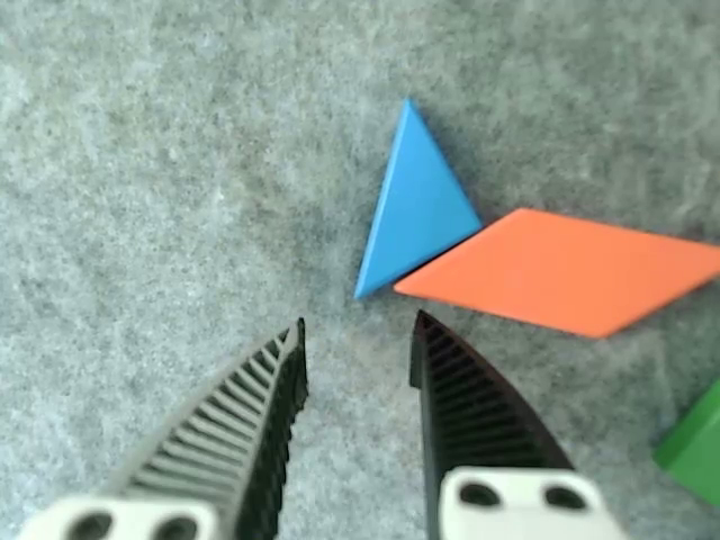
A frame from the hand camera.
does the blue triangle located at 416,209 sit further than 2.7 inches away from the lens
yes
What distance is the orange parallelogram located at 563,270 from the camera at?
The camera is 4.4 inches from the orange parallelogram located at 563,270.
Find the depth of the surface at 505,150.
Somewhere near 4.7 inches.
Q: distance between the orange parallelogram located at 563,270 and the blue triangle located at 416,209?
Roughly 1.4 inches.
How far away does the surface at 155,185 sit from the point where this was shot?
4.9 inches from the camera.
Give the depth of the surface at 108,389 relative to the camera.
Somewhere near 5.5 inches.
